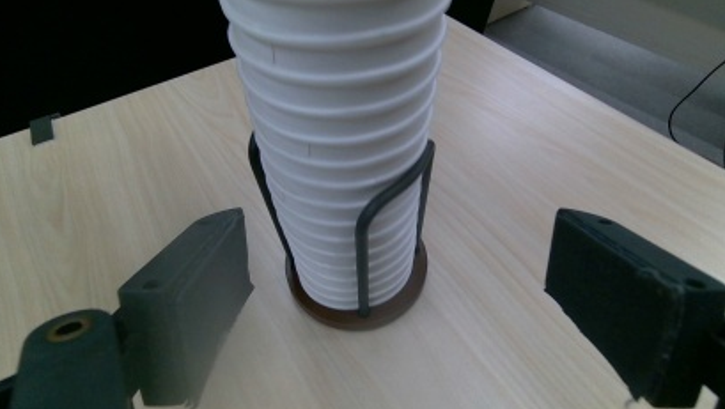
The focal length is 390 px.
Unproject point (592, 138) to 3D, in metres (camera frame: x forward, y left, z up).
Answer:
(0.387, -0.233, 0.066)

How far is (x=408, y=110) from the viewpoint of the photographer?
0.508 ft

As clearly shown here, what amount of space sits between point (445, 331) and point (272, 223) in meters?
0.165

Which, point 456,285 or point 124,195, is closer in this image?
point 456,285

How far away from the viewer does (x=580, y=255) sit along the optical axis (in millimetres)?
82

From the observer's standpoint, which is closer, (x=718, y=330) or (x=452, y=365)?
(x=718, y=330)

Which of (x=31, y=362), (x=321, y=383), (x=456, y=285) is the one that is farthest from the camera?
(x=456, y=285)

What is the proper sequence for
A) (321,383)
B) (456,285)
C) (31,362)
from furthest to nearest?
1. (456,285)
2. (321,383)
3. (31,362)

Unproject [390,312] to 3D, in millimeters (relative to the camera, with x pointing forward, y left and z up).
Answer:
(264, -20, -74)

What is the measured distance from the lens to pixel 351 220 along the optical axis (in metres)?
0.191

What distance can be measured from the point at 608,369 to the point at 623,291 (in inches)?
8.92

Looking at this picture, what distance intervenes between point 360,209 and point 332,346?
0.123 metres

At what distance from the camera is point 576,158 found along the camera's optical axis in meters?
0.370

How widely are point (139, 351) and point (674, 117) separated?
1704mm

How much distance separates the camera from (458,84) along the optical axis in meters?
0.449

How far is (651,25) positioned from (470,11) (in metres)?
0.537

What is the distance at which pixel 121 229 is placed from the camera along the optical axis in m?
0.333

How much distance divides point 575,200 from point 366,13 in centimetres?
29.2

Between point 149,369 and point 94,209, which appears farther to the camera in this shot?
point 94,209

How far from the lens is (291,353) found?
10.25 inches

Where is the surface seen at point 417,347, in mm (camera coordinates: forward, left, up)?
(260, -37, -97)

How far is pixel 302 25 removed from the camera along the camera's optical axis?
0.120 metres

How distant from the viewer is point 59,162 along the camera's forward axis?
39.0cm
